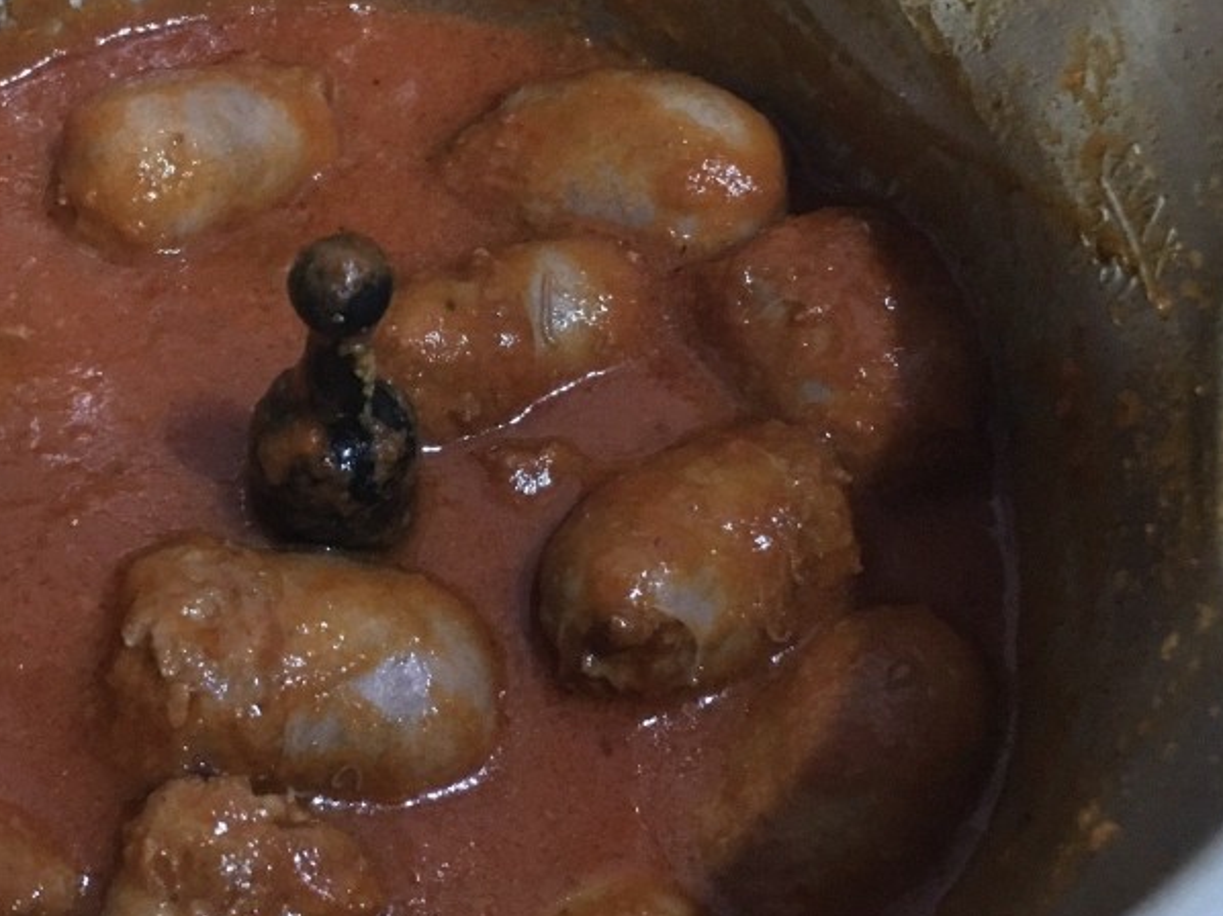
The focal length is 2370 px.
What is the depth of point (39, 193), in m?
0.420
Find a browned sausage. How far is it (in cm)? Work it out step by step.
Position in the image: (303, 671)
Endpoints: (121, 640), (497, 706)
Size in the image = sqrt((497 - 121)**2 + (706 - 640)**2) = 382 px
Physical size ~ 5.5 cm
Depth = focal length * physical size / size in the image = 2370 * 5.5 / 382 = 34.1 cm
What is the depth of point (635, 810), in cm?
35.1
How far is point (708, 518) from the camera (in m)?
0.353
